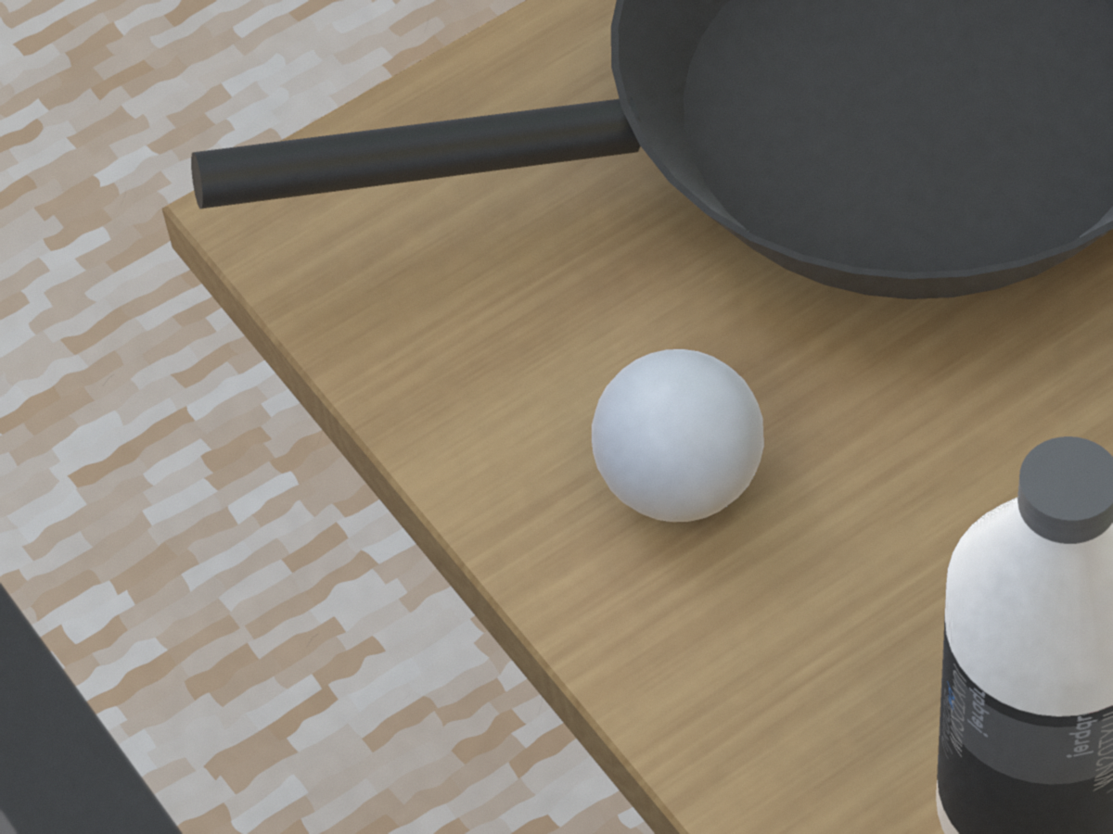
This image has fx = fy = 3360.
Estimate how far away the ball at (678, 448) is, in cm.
121.1
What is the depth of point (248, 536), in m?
2.15
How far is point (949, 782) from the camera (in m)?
1.13
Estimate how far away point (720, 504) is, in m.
1.21
